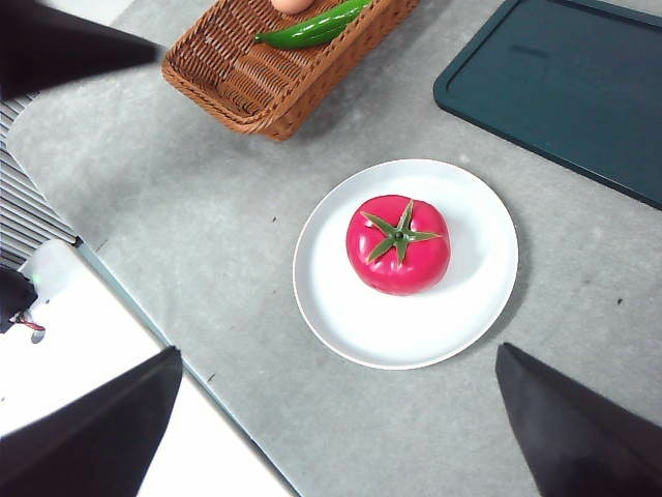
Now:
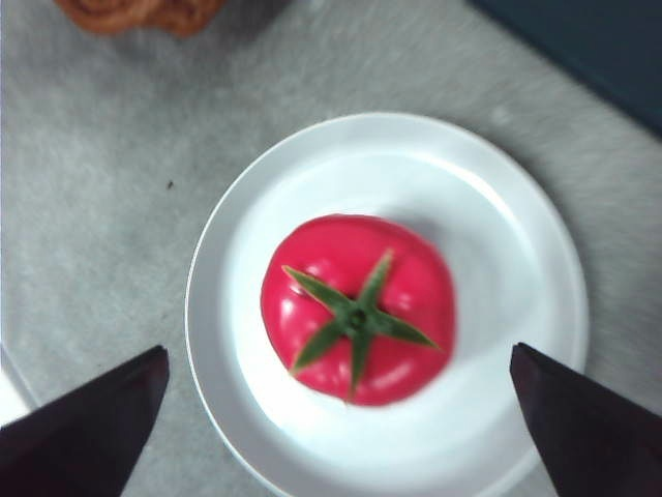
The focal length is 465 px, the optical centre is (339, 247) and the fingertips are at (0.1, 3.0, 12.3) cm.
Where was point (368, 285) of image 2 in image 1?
[403, 219]
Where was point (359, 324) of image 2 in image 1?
[400, 239]
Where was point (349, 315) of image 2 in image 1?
[394, 235]
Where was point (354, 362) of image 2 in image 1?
[399, 257]
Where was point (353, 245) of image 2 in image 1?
[394, 202]
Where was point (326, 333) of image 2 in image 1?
[383, 245]
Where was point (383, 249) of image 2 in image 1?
[408, 202]
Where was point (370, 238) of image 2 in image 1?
[402, 200]
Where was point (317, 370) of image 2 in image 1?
[379, 266]
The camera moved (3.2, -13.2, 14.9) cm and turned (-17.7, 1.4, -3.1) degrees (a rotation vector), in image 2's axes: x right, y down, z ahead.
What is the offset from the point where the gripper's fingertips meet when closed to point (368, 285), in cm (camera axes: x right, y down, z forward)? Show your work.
Match in image 1: (403, 219)
Lens distortion: small
With the camera's turn undone = (403, 219) rotated by (17.7, -1.4, 3.1) degrees = (401, 71)
Disparity in y = 71 - 285 = -214 px
Pixels from centre = 71 - 247 = -176 px
Depth = (focal length * move down - pixels from centre * move ahead) / disparity = (465 * (-13.2) - (-176) * 14.9) / (-214) = (-6138 - (-2622.4)) / (-214) = -3515.6 / (-214) = 16.4 cm
Right of the camera = (x - centre x) * depth / focal length = (368 - 339) * 16.4 / 465 = 1.0 cm
Down from the camera = (y - centre y) * depth / focal length = (285 - 247) * 16.4 / 465 = 1.3 cm
From the fingertips = (right, down, depth) - fingertips = (1.0, 1.3, 16.4) - (0.1, 3.0, 12.3) = (0.9, -1.7, 4.1) cm
Between the fingers? no
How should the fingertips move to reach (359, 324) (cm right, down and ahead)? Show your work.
Match in image 1: (400, 239)
Lens distortion: small
With the camera's turn undone = (400, 239) rotated by (17.7, -1.4, 3.1) degrees = (396, 93)
Disparity in y = 93 - 324 = -231 px
Pixels from centre = 93 - 247 = -154 px
Depth = (focal length * move down - pixels from centre * move ahead) / disparity = (465 * (-13.2) - (-154) * 14.9) / (-231) = (-6138 - (-2294.6)) / (-231) = -3843.4 / (-231) = 16.6 cm
Right of the camera = (x - centre x) * depth / focal length = (359 - 339) * 16.6 / 465 = 0.7 cm
Down from the camera = (y - centre y) * depth / focal length = (324 - 247) * 16.6 / 465 = 2.7 cm
From the fingertips = (right, down, depth) - fingertips = (0.7, 2.7, 16.6) - (0.1, 3.0, 12.3) = (0.6, -0.3, 4.3) cm
Between the fingers? no
